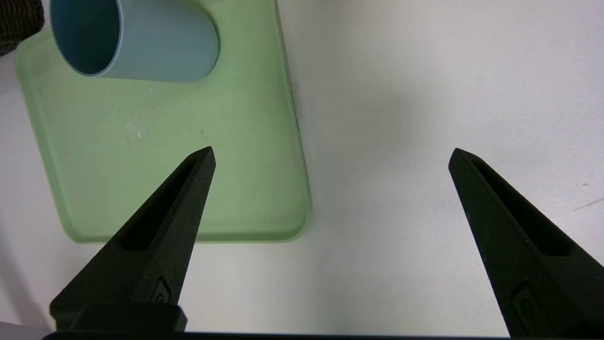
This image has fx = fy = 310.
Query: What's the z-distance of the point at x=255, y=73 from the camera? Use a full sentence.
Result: The distance from the camera to the point at x=255, y=73 is 27.6 centimeters.
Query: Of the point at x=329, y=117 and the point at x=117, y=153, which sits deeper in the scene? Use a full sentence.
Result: Seen from the camera, of the point at x=329, y=117 and the point at x=117, y=153 the further one is the point at x=117, y=153.
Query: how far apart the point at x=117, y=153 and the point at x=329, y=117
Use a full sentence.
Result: The vector from the point at x=117, y=153 to the point at x=329, y=117 has a length of 27.0 centimeters.
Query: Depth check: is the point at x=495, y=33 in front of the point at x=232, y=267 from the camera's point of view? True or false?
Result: true
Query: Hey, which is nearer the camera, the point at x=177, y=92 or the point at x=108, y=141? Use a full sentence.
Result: Depth-wise, of the point at x=177, y=92 and the point at x=108, y=141, the nearer is the point at x=177, y=92.
